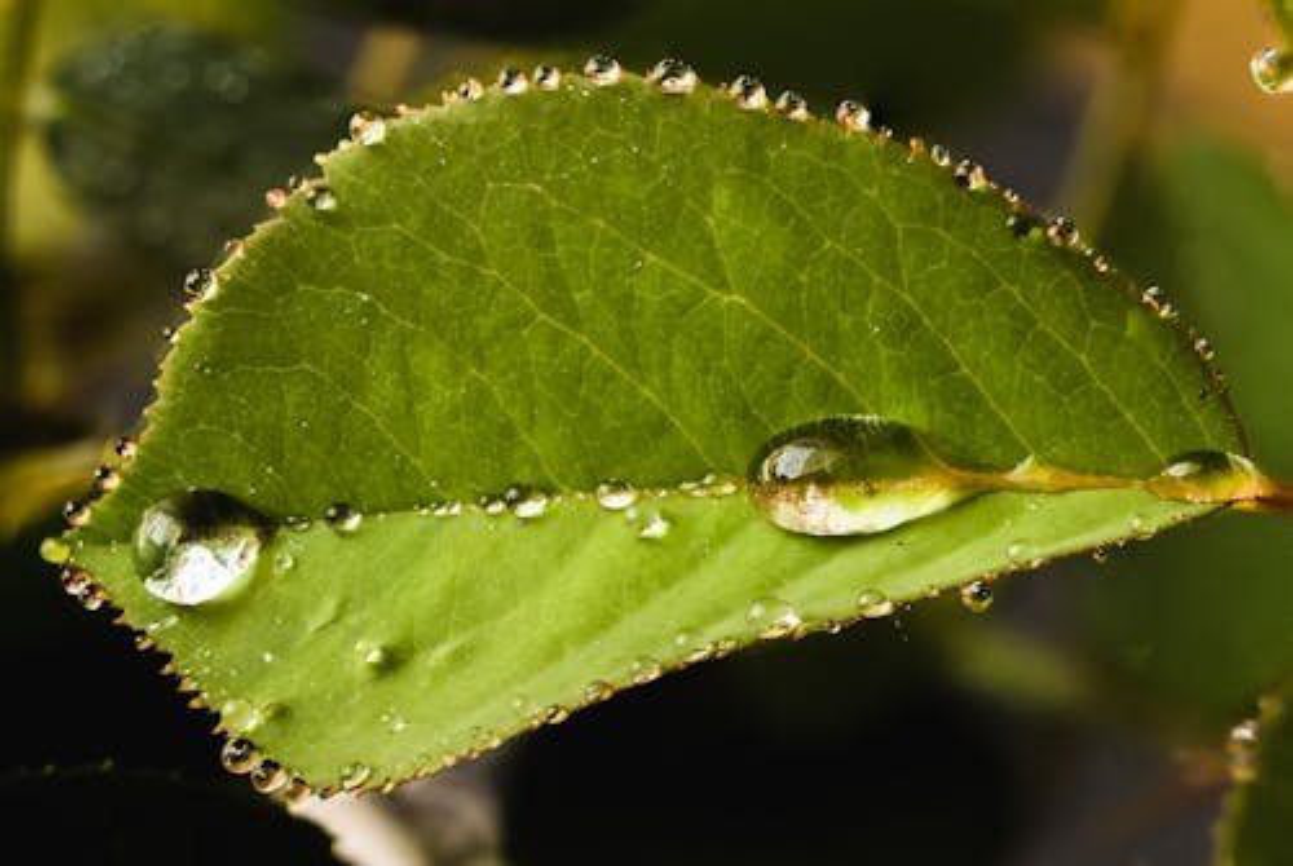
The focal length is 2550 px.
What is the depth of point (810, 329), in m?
0.078
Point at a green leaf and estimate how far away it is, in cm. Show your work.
Location: (580, 386)
Opposite edges: (73, 541), (1139, 303)
Size in pixels = sqrt((1139 - 73)**2 + (541 - 303)**2) = 1092 px
Physical size ~ 3.3 cm
Depth = focal length * physical size / size in pixels = 2550 * 3.3 / 1092 = 7.7 cm
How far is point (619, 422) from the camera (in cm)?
7.9
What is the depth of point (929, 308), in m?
0.077
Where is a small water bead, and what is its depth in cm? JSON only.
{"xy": [852, 476], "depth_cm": 7.7}
